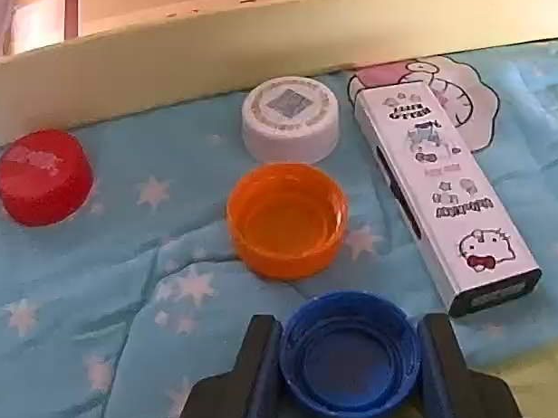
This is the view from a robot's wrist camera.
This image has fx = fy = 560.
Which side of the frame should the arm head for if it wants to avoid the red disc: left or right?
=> Right.
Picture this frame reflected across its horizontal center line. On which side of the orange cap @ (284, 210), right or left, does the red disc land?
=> Left.
